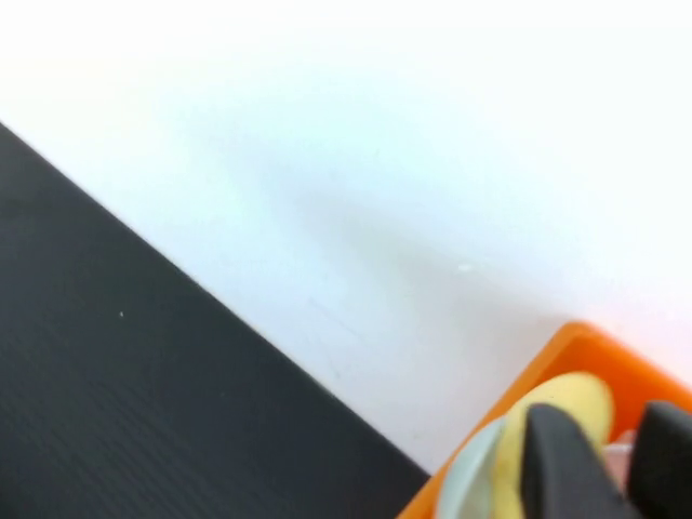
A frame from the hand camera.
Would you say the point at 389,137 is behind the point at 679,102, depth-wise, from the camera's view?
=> yes
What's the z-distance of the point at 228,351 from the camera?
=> 36.5 cm from the camera.
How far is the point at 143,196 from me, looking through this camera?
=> The camera is 40.0 cm from the point at 143,196.
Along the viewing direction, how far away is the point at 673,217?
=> Maybe 22.5 cm.
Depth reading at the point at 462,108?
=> About 25.2 cm.
